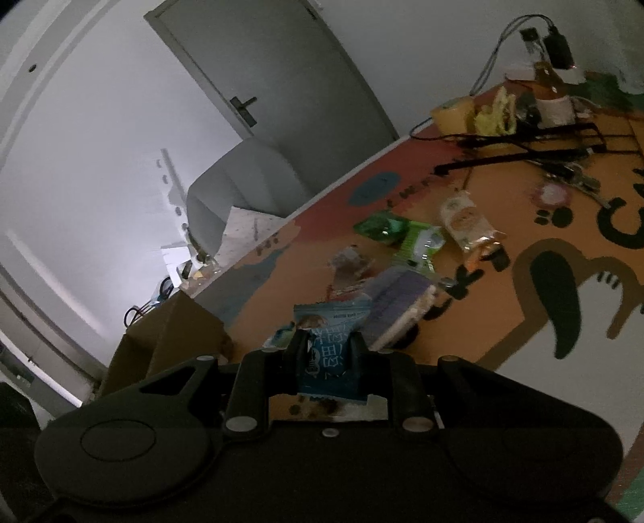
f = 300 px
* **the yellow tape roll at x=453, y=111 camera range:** 0.383 m
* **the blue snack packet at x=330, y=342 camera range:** 0.122 m
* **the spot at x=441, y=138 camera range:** 0.436 m
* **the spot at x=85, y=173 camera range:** 1.510 m
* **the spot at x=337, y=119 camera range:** 1.772 m
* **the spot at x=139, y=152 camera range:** 1.568 m
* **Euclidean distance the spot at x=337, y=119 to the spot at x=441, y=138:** 1.528 m
